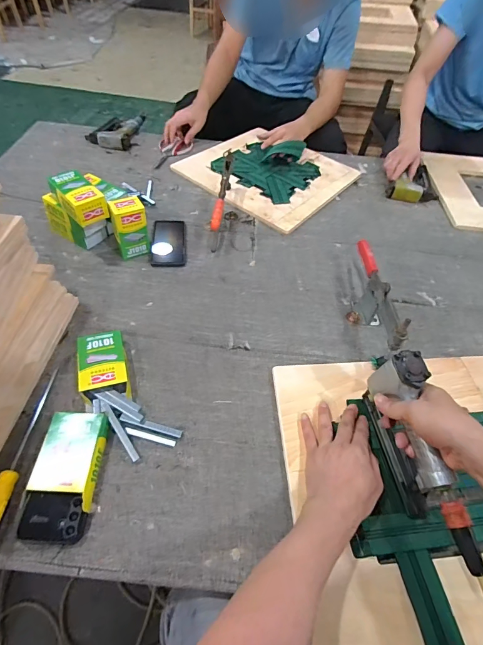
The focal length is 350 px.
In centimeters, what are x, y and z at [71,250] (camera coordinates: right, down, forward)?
(-38.8, -16.4, 81.1)

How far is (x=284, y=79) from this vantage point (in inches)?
52.00

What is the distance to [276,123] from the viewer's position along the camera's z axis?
1263mm

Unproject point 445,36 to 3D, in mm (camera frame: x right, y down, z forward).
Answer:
(612, -856, 1063)

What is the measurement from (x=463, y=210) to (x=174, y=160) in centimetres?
85.4

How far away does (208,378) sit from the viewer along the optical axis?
2.051 feet

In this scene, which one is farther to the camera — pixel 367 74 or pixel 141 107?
pixel 141 107

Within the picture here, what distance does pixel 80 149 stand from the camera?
1.087m

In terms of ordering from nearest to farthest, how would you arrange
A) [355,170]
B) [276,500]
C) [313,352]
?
1. [276,500]
2. [313,352]
3. [355,170]

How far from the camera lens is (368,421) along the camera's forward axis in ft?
1.851

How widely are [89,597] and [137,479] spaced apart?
55.5 centimetres

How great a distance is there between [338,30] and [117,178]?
856 millimetres

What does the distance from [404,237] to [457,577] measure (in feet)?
2.437

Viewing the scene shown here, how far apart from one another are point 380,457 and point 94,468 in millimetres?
418

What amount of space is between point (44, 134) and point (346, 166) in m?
0.965

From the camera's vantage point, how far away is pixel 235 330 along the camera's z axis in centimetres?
69.0

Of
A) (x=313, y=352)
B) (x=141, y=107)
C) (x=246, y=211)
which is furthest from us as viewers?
(x=141, y=107)

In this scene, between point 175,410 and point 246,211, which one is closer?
point 175,410

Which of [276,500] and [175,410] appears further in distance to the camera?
[175,410]

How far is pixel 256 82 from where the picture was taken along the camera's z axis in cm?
135.3

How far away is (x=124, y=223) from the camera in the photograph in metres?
0.732

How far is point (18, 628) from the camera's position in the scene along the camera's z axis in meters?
0.767

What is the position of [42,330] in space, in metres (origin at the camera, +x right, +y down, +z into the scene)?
(-0.343, 0.015, 0.613)
